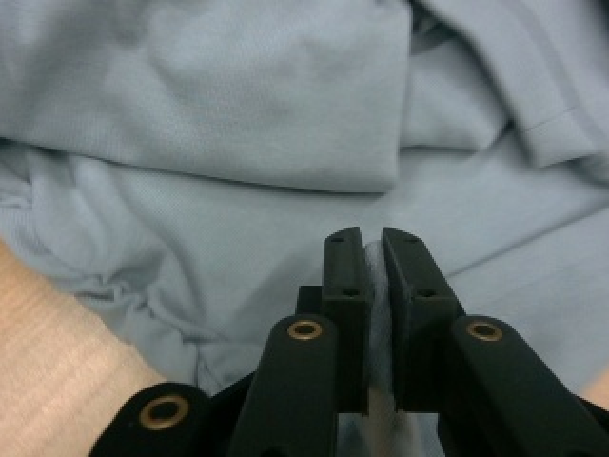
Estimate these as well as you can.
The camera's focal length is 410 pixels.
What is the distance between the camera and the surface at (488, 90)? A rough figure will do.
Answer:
0.12 metres
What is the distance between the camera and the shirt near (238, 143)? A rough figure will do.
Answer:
0.10 metres
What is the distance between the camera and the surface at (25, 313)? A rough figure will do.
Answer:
0.12 metres
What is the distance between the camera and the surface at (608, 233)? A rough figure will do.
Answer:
0.12 metres
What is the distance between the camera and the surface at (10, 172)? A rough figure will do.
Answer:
0.11 metres
